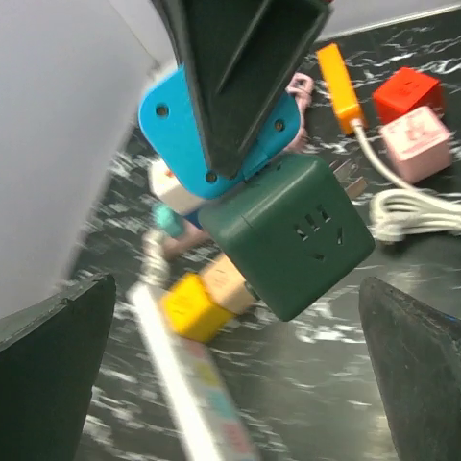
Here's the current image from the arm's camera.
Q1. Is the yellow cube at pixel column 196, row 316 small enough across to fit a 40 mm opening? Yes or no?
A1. no

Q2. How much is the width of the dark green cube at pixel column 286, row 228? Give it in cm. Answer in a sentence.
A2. Edge to edge, the dark green cube at pixel column 286, row 228 spans 5.6 cm.

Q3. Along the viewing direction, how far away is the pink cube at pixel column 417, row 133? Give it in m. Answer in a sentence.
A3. The camera is separated from the pink cube at pixel column 417, row 133 by 0.491 m.

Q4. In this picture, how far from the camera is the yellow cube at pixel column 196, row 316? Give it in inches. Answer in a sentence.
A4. The yellow cube at pixel column 196, row 316 appears at a camera distance of 20.4 in.

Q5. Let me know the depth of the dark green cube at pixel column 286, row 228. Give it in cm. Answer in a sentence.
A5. The camera is separated from the dark green cube at pixel column 286, row 228 by 17.3 cm.

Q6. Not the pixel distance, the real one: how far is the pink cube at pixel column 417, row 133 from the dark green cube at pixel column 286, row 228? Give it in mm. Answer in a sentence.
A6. Measured point to point, the pink cube at pixel column 417, row 133 and the dark green cube at pixel column 286, row 228 are 388 mm apart.

